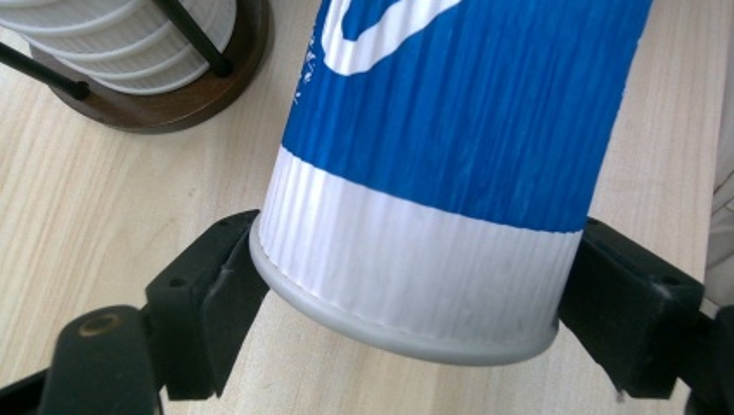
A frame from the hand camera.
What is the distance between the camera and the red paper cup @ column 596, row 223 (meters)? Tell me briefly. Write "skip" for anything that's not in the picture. skip
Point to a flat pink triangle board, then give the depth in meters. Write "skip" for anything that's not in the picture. skip
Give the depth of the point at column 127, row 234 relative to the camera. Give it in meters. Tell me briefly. About 0.169 m.
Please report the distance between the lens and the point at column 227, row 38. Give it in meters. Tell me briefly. Around 0.166 m.
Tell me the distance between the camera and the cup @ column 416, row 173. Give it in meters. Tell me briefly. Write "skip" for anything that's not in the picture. About 0.055 m from the camera.
